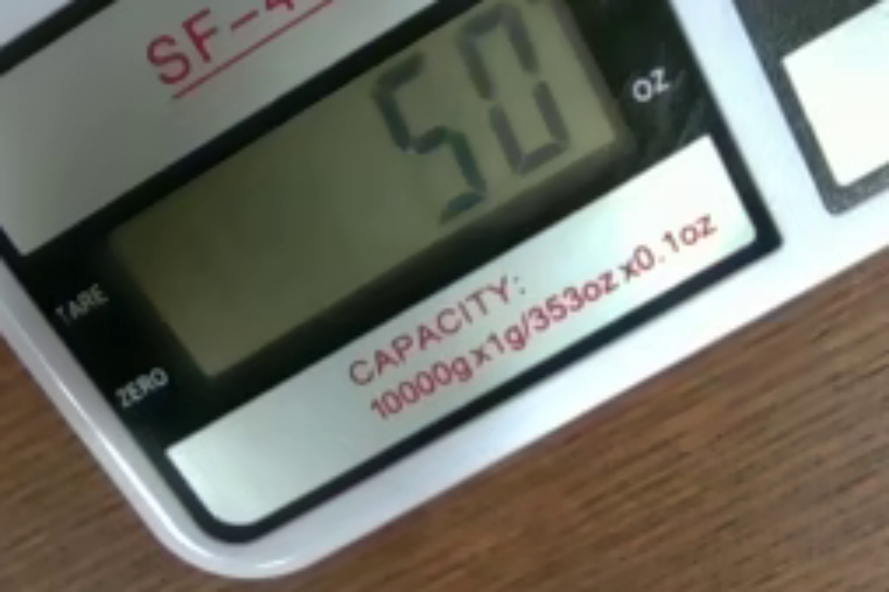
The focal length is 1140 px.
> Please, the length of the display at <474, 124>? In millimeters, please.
49 mm
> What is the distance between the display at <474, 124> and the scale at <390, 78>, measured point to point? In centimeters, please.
0.9 cm
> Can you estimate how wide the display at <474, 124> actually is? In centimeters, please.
1.7 cm
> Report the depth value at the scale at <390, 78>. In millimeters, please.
109 mm
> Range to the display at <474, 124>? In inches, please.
4.4 in
